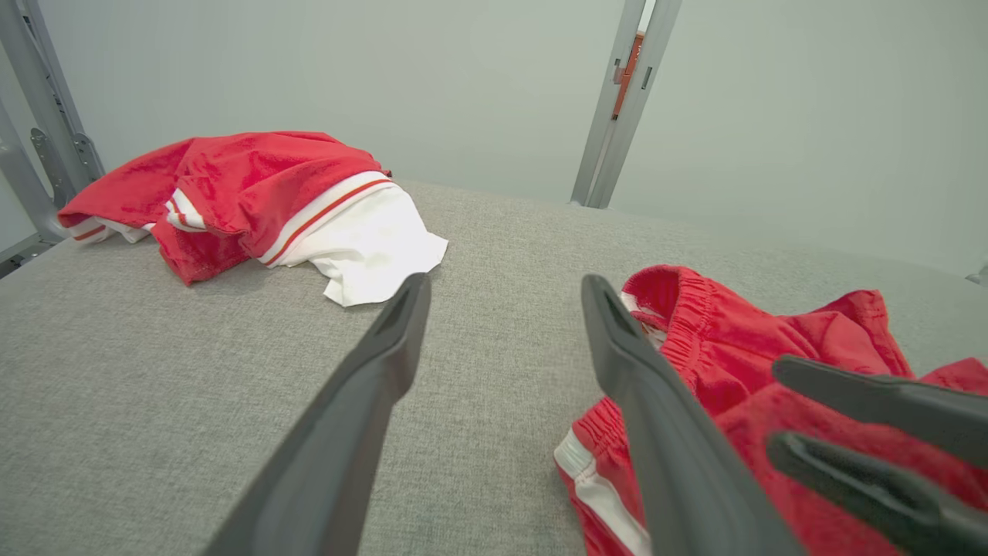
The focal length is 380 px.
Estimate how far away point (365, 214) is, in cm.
27.9
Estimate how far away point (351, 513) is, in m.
0.060
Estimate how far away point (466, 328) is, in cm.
24.1
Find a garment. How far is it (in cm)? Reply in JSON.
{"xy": [279, 198], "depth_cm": 25.0}
